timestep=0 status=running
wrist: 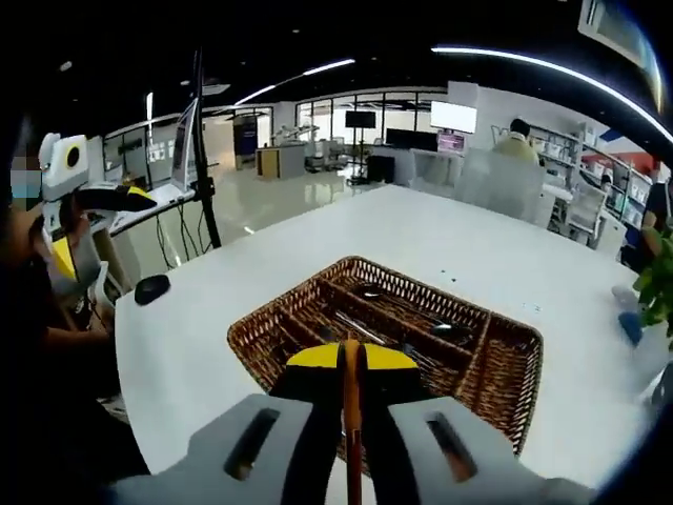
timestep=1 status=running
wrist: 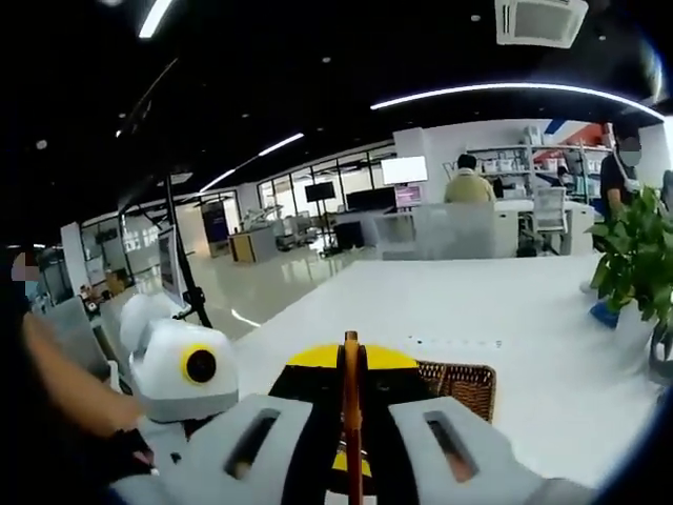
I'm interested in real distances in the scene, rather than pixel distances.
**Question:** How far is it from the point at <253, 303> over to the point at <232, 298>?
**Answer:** 21.6 inches.

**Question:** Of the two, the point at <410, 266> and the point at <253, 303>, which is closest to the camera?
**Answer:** The point at <410, 266>.

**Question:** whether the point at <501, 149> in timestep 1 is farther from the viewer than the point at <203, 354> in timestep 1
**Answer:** Yes.

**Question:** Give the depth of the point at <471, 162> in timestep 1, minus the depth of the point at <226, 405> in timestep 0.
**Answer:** 68.2 inches.

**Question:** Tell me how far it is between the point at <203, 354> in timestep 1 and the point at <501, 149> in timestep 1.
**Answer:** 198.9 inches.

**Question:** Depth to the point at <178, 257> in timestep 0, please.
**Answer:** 77.9 inches.

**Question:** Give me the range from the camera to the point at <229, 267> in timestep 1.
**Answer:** 192.3 inches.

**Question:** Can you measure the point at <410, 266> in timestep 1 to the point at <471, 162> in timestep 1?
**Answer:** 64.5 inches.

